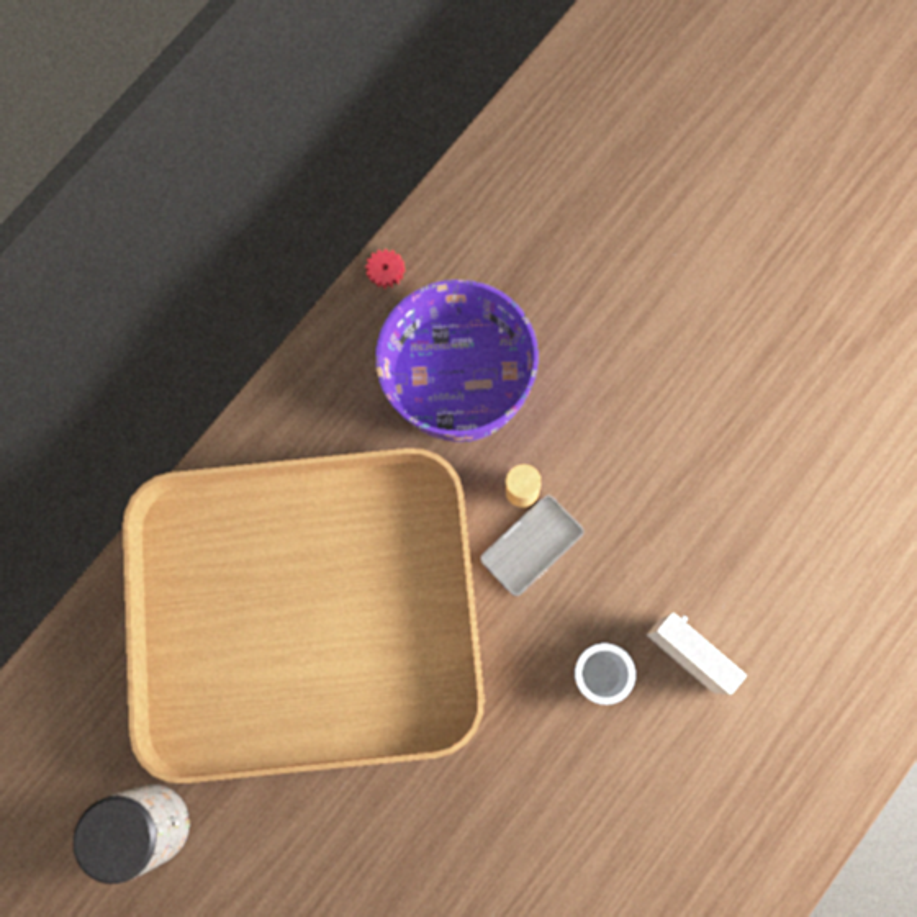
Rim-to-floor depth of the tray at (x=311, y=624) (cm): 4.3
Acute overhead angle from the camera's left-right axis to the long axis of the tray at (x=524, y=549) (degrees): 43
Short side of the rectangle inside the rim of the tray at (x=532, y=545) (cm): 5.1
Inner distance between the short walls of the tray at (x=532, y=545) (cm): 9.4
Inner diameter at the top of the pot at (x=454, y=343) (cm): 15.2
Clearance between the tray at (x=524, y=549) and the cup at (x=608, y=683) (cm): 8.5
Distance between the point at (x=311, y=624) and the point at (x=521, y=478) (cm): 25.5
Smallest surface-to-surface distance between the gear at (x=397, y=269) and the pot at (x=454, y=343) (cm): 5.1
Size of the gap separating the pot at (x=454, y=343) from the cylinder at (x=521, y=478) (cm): 4.3
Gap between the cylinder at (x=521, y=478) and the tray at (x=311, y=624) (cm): 4.4
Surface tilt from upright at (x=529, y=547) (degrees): 90
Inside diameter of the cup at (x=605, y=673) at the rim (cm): 4.5
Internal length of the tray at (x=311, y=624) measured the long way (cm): 32.6
